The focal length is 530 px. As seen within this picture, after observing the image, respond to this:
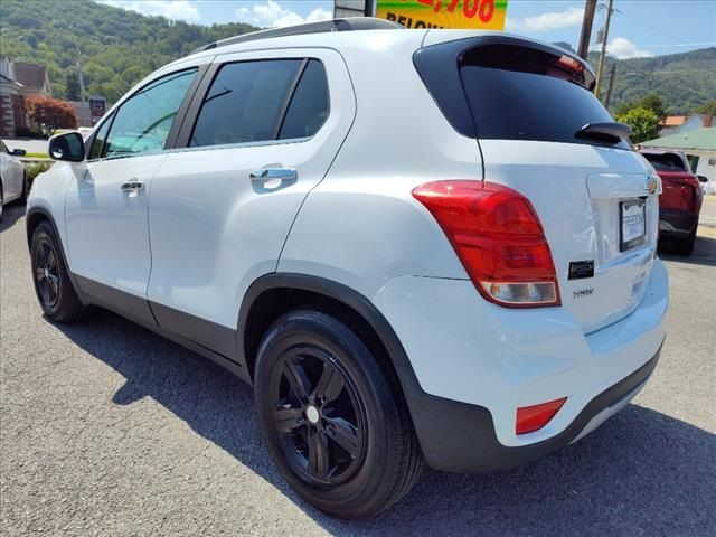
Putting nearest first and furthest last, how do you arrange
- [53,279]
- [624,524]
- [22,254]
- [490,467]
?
[490,467]
[624,524]
[53,279]
[22,254]

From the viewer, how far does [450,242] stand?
1.63m

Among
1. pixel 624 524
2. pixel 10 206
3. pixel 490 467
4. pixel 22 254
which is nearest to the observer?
pixel 490 467

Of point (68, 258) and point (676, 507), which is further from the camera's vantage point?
point (68, 258)

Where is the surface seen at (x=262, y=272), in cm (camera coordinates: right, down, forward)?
(-39, 2, 215)

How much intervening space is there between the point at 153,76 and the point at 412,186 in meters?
2.18

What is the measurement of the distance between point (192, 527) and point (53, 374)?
70.8 inches

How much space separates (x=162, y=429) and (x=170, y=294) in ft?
2.28

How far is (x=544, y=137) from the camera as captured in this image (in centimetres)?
185

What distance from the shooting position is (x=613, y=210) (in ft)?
6.46

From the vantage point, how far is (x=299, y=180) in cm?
205

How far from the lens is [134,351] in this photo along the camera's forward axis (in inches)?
146

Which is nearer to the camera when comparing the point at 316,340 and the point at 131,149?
the point at 316,340

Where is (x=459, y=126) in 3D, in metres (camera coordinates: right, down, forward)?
(0.33, -0.47, 1.75)

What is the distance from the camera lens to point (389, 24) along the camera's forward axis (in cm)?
234

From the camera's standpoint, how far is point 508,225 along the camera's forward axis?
63.9 inches

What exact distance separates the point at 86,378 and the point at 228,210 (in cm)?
174

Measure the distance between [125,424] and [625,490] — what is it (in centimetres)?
243

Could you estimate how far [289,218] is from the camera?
2031mm

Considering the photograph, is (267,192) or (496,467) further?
(267,192)

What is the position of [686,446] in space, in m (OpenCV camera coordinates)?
(1.68, 0.91, 2.71)

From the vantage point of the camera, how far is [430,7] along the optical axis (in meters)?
9.48

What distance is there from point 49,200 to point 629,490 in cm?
396
